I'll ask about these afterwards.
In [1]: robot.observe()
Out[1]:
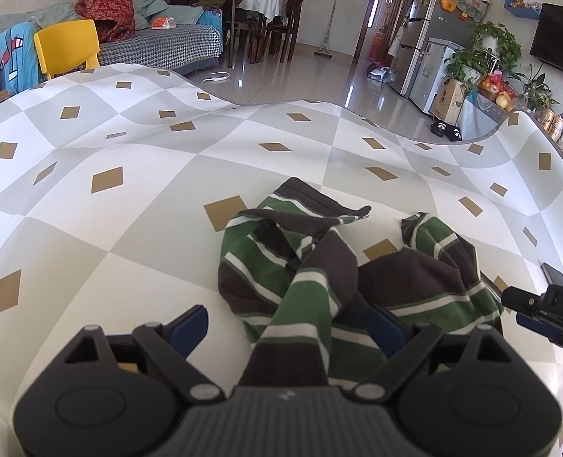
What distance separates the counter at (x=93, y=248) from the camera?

The counter at (x=93, y=248) appears at a camera distance of 22.4 cm.

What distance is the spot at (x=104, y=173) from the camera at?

The distance between the camera and the spot at (x=104, y=173) comes out to 31.1 cm.

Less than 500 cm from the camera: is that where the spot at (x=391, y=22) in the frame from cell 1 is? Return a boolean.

True

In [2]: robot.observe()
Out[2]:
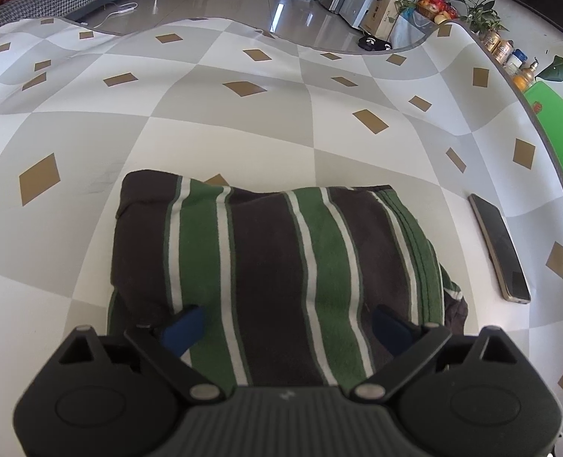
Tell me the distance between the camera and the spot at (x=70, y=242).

In camera coordinates, the spot at (x=70, y=242) has a depth of 16.4 cm.

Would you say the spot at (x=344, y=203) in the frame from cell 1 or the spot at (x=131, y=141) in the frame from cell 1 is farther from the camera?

Of the spot at (x=344, y=203) in the frame from cell 1 and the spot at (x=131, y=141) in the frame from cell 1, the more distant from the viewpoint is the spot at (x=131, y=141) in the frame from cell 1.

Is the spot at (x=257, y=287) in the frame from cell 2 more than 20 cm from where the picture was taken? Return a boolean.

False

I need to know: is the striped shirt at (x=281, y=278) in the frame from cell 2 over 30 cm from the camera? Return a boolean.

False

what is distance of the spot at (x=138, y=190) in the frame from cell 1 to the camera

The distance from the camera to the spot at (x=138, y=190) in the frame from cell 1 is 29.6 cm.

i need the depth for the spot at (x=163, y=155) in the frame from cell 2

The spot at (x=163, y=155) in the frame from cell 2 sits 22.9 cm from the camera.

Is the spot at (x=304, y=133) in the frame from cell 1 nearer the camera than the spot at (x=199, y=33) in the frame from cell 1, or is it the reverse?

In the comparison between the spot at (x=304, y=133) in the frame from cell 1 and the spot at (x=199, y=33) in the frame from cell 1, the closer to the camera is the spot at (x=304, y=133) in the frame from cell 1.

